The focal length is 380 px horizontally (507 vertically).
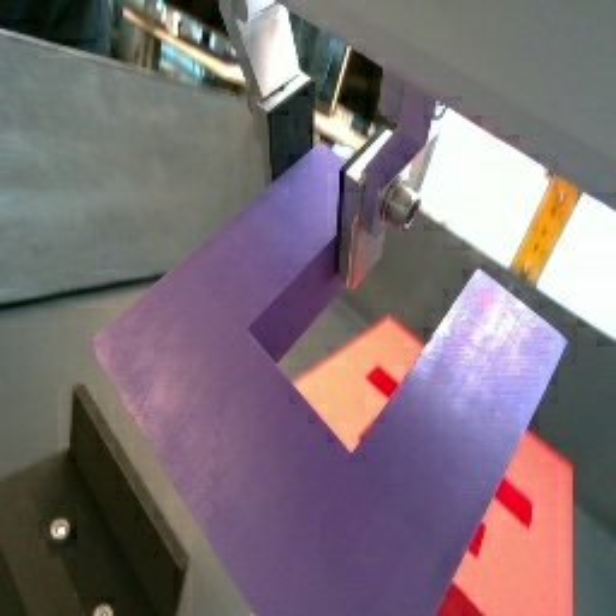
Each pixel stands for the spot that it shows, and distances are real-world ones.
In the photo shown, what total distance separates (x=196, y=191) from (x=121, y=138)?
105 mm

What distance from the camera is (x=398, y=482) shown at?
134 millimetres

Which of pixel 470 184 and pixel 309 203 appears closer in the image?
pixel 309 203

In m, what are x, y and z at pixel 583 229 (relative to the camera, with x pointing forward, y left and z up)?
(0.492, -0.374, 0.077)

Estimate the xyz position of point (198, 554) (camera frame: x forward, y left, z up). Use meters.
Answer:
(0.251, 0.069, -0.125)

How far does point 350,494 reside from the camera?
0.133 m

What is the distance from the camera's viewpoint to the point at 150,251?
0.451 m

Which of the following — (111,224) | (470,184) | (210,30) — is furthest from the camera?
(210,30)

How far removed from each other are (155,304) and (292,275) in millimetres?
64

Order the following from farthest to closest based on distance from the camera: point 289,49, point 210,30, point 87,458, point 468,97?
point 210,30 → point 87,458 → point 289,49 → point 468,97

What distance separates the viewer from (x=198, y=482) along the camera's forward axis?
136mm

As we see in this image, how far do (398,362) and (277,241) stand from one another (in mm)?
266

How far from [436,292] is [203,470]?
1.505ft

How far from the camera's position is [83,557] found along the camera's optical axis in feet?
0.718

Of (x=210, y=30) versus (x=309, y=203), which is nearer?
(x=309, y=203)

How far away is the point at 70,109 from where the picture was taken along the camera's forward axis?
1.344ft

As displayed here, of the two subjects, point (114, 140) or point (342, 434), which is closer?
point (342, 434)

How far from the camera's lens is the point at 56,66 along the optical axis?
1.335ft

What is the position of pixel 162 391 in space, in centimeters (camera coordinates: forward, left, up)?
(15.2, 5.6, -2.5)

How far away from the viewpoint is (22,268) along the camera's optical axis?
347 mm

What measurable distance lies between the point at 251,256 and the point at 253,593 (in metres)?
0.109

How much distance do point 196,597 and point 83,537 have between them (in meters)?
0.074

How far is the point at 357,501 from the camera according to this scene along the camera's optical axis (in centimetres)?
13.2
